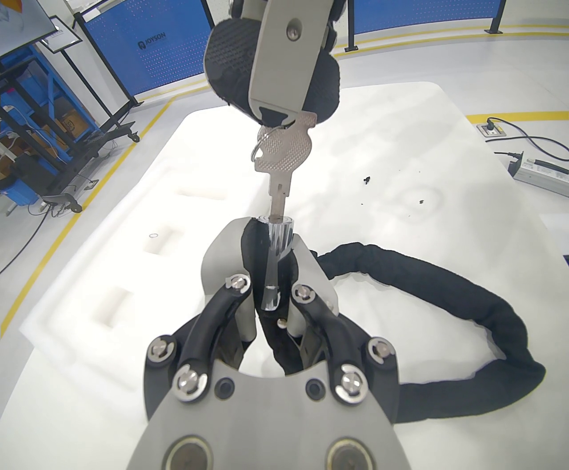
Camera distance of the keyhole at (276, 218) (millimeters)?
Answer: About 106 millimeters
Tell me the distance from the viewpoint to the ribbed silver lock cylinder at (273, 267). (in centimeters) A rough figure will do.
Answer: About 10 centimeters
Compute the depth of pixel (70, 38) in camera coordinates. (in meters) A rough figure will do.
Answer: About 1.84 meters
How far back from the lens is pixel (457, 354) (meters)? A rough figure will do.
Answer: About 0.16 meters
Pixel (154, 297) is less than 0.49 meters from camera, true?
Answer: Yes
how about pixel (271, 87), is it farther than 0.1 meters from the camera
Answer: No
